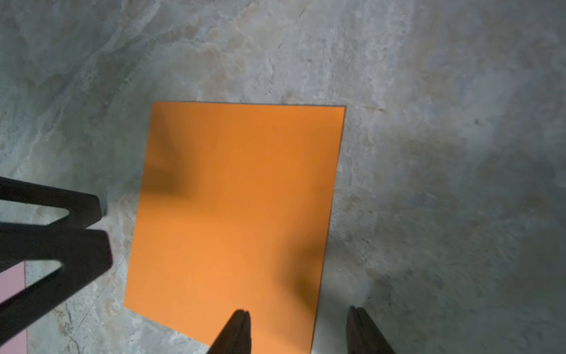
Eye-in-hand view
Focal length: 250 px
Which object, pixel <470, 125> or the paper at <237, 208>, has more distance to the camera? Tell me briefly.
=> Probably the paper at <237, 208>.
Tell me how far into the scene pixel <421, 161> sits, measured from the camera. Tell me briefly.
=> Somewhere near 9.7 cm.
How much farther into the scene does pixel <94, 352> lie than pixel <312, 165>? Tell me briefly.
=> by 3.8 cm
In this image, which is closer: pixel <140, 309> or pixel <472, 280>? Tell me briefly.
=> Pixel <472, 280>, it seems.
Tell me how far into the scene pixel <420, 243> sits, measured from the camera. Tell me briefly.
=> Approximately 9.4 cm.
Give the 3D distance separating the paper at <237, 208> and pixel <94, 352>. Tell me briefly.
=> Around 12.9 cm.
